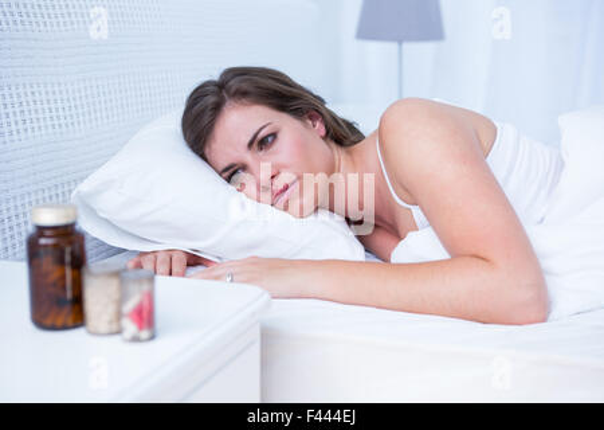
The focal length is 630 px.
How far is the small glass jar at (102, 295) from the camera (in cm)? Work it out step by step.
Edge pixels: (102, 263), (102, 335)
Real size ≈ 7.2 cm
Apparent size = 335 − 263 = 72 px
Distance from the camera = focal length × real size / apparent size = 630 × 7.2 / 72 = 63.0 cm
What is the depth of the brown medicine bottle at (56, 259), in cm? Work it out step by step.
Edge pixels: (56, 204), (56, 330)
Real size ≈ 12.9 cm
Apparent size = 330 − 204 = 126 px
Distance from the camera = focal length × real size / apparent size = 630 × 12.9 / 126 = 64.5 cm
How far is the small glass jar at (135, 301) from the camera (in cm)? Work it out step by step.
Edge pixels: (138, 269), (137, 341)
Real size ≈ 7.1 cm
Apparent size = √((138 − 137)² + (341 − 269)²) = 72 px
Distance from the camera = focal length × real size / apparent size = 630 × 7.1 / 72 = 62.1 cm
